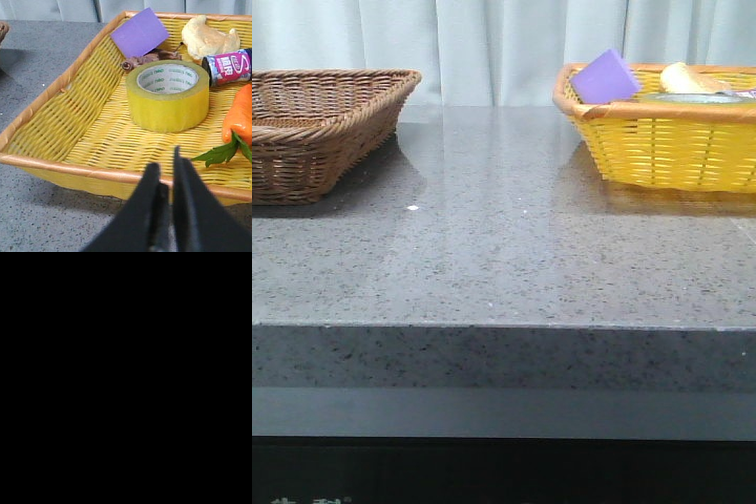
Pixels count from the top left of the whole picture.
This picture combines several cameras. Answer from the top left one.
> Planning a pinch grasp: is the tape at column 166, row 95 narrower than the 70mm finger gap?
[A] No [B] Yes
A
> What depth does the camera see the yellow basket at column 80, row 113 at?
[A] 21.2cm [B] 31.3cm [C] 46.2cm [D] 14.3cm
C
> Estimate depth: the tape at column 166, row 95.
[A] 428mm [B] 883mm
A
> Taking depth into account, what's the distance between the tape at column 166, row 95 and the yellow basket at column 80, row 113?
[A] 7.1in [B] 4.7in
B
